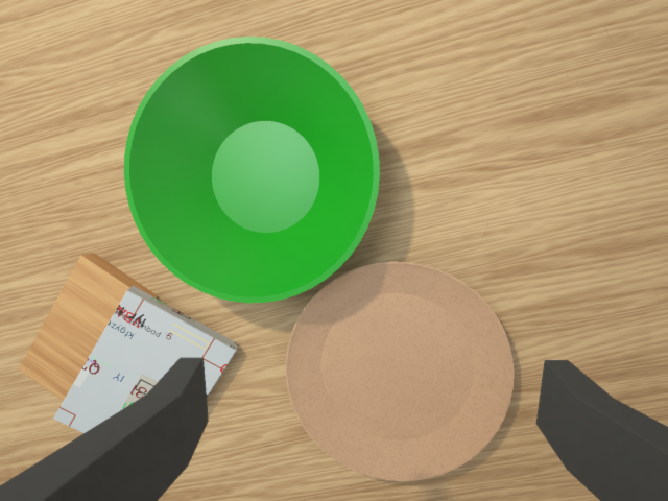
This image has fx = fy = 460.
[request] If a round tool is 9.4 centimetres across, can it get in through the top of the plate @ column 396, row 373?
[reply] Yes
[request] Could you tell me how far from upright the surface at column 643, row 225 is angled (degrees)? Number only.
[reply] 90
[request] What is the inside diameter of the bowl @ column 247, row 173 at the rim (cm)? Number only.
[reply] 13.6
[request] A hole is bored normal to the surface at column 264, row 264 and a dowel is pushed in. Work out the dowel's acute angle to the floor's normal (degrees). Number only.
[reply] 46
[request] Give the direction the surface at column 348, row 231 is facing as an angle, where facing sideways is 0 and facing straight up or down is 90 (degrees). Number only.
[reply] 42
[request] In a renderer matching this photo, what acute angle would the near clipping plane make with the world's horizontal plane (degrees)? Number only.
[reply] 9
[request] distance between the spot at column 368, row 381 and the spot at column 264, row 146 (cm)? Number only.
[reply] 16.0
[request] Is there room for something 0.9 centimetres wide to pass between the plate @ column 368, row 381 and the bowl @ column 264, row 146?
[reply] Yes
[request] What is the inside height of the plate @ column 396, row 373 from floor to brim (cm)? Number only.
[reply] 1.0
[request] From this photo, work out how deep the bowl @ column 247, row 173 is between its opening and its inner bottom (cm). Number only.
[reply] 3.5
